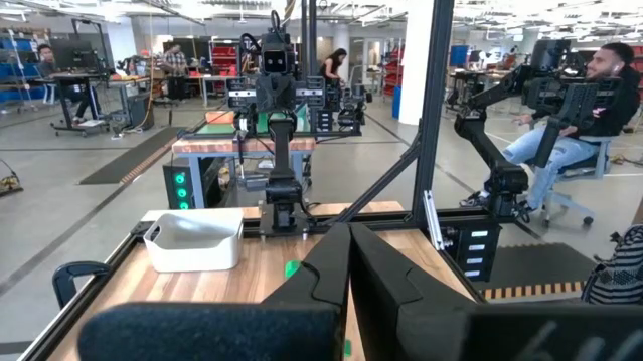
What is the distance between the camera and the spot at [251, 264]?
Estimated at 0.73 metres.

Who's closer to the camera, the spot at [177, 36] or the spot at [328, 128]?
The spot at [328, 128], it seems.

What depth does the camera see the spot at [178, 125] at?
Estimated at 5.11 metres.

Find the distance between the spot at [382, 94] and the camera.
That's 5.61 metres.

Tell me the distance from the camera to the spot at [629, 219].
2.77 metres, roughly.

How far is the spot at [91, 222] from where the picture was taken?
Around 2.63 metres.

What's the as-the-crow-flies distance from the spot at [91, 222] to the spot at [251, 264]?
Close to 2.56 metres.

